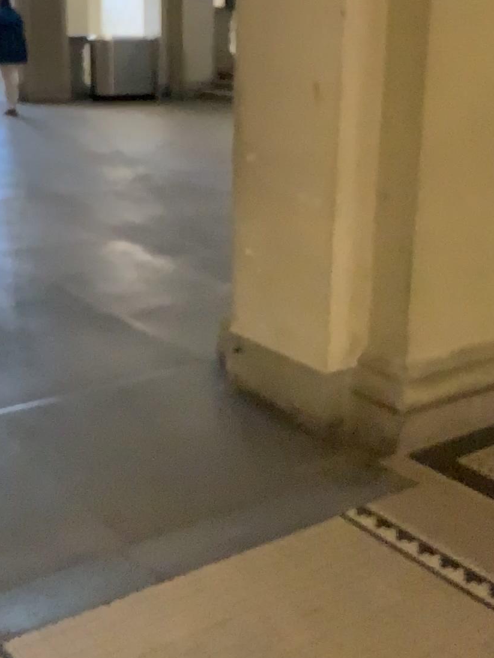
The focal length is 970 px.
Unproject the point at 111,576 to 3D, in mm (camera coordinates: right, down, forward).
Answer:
(-342, 624, 2466)

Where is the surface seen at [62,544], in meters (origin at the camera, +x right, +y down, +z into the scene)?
(-0.50, 0.58, 2.61)

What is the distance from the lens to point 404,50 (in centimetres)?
303

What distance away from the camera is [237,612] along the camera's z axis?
7.63 feet

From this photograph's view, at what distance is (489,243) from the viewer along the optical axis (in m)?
3.32

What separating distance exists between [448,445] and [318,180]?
98 centimetres

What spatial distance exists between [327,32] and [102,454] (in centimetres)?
153

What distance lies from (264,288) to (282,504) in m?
0.93

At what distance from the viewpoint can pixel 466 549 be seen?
2.61 m

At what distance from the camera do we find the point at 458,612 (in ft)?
7.68

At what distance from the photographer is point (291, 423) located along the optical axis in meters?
3.45

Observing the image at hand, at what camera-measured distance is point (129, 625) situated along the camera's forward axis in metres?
2.26

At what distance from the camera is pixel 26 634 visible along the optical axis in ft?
7.29

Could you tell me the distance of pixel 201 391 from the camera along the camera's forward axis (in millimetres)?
3719

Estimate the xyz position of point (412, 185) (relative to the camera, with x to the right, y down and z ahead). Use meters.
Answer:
(0.54, -0.47, 3.14)
